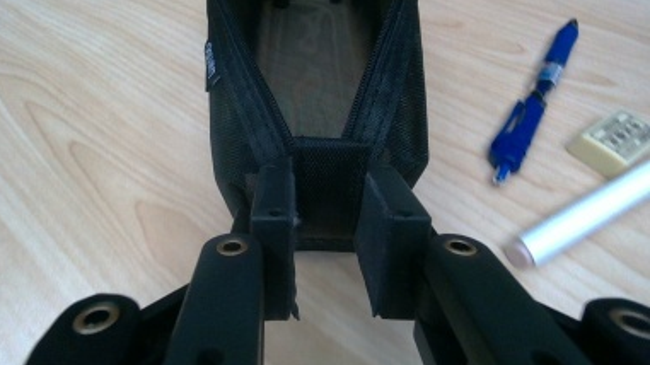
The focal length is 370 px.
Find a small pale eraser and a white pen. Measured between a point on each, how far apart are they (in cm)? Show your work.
Small pale eraser: at (616, 140), depth ≈ 17.1 cm
White pen: at (592, 214), depth ≈ 15.3 cm
Offset across the image ≈ 4.2 cm
Depth offset = 17.1 − 15.3 = 1.8 cm
Total distance = √(offset across the image² + depth offset²) = √(4.2² + 1.8²) = 4.6 cm
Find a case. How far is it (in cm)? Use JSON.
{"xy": [314, 72], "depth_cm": 22.4}
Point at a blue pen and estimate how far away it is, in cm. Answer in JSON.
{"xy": [528, 118], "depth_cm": 18.5}
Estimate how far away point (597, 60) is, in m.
0.223
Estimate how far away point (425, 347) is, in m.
0.073
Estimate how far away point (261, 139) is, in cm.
9.8
